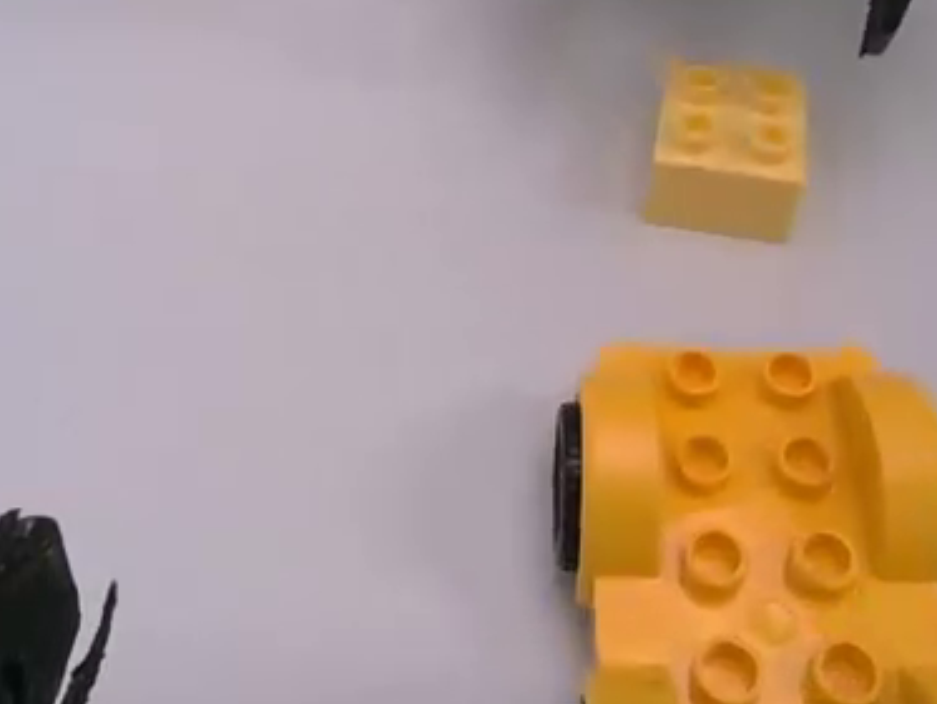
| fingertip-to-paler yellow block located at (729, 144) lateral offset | 4.0 cm to the right |
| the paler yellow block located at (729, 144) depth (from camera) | 21.1 cm |
